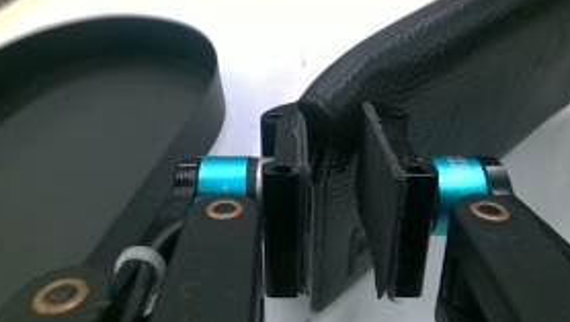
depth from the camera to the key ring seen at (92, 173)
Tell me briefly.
This photo doesn't show any key ring.
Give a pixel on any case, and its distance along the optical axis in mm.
(493, 66), 140 millimeters
